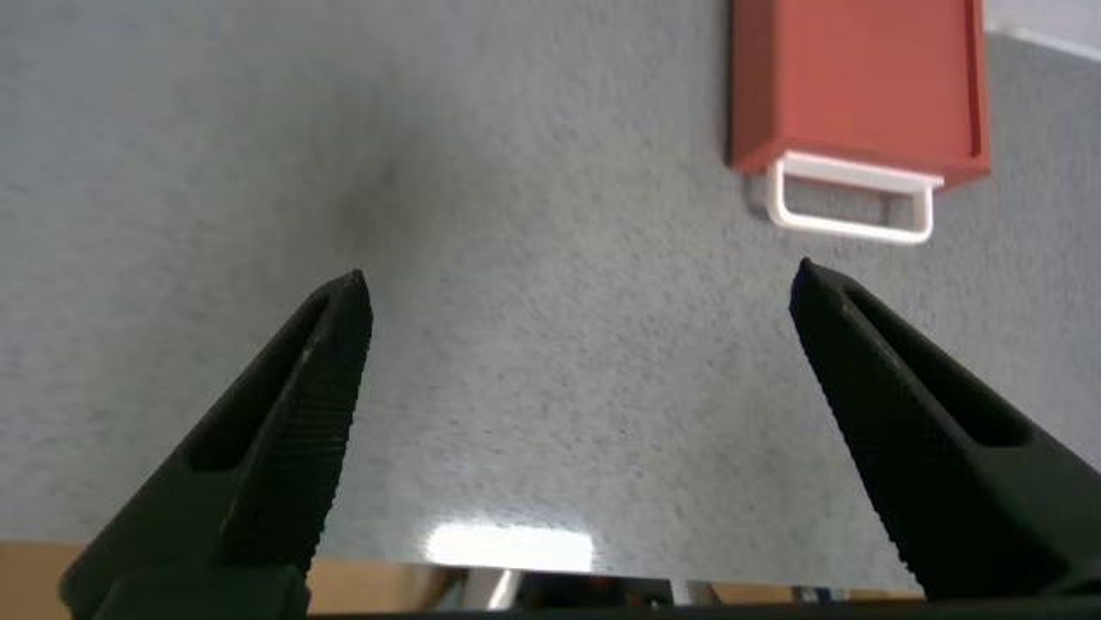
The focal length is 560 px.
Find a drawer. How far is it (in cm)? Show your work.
Position in the image: (859, 85)
Edge pixels: (728, 123), (988, 123)
Apparent size = 988 - 728 = 260 px
Actual size ~ 20.8 cm
Depth = focal length * actual size / apparent size = 560 * 20.8 / 260 = 44.8 cm
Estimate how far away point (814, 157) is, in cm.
44.1
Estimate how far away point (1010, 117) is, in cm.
56.4
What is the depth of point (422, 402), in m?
0.413
